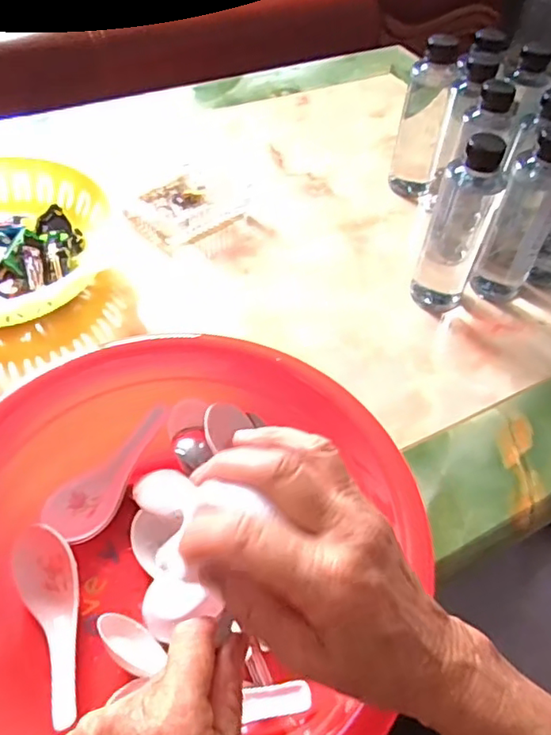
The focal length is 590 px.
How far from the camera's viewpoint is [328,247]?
66.7 centimetres

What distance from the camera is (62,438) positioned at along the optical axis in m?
0.42

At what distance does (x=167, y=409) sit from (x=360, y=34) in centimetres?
127.1

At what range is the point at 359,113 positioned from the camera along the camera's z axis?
0.88 meters

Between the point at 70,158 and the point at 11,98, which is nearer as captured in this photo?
the point at 70,158

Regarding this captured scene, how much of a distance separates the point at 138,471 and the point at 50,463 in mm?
64

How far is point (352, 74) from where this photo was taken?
0.95 meters

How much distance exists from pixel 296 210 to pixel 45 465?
43.2cm

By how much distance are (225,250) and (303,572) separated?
1.613ft

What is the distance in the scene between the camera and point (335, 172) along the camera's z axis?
30.36 inches

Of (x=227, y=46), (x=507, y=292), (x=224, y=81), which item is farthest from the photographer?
(x=227, y=46)

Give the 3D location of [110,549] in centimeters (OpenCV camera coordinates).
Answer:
(-12.1, 13.3, 43.2)

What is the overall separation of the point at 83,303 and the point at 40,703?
366 millimetres

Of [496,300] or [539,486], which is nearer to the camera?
[539,486]

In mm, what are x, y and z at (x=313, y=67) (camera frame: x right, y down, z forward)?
(61, -483, 952)

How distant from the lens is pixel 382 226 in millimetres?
694

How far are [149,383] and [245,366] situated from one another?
74 mm

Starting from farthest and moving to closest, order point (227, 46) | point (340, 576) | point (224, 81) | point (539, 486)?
point (227, 46) > point (224, 81) > point (539, 486) > point (340, 576)

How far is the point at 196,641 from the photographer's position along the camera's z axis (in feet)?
0.80

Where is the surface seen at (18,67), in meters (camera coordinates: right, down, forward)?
(-0.507, -0.592, 1.165)

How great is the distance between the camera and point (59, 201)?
654mm

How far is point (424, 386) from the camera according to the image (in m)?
0.55

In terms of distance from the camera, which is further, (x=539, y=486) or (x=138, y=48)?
(x=138, y=48)
